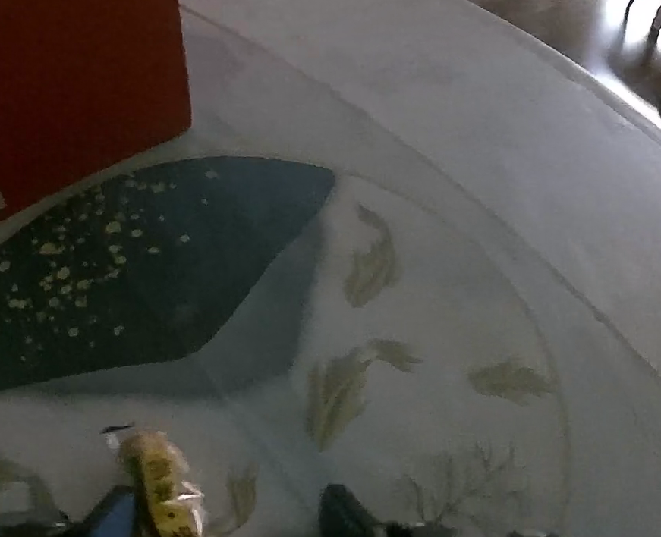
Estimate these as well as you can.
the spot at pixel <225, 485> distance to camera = 159 mm
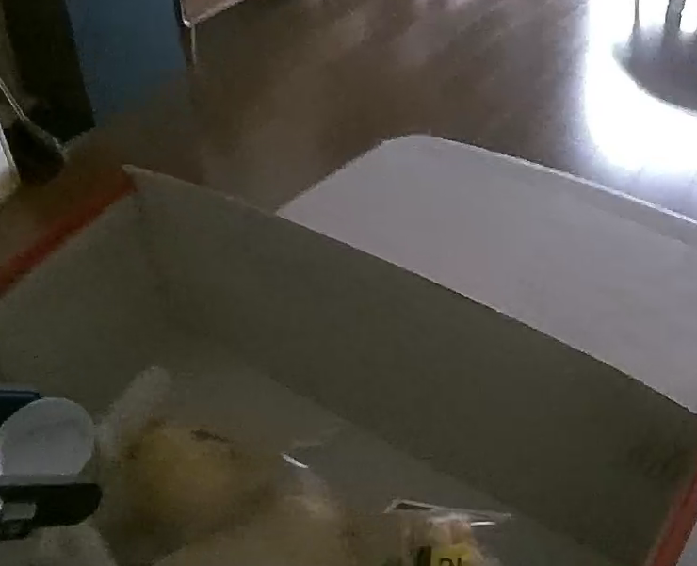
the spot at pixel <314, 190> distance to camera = 479 mm
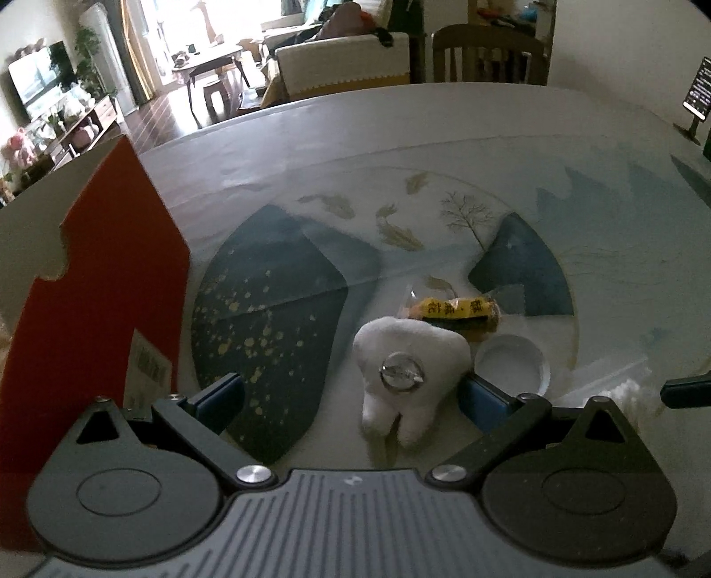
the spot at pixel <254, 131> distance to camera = 346 mm
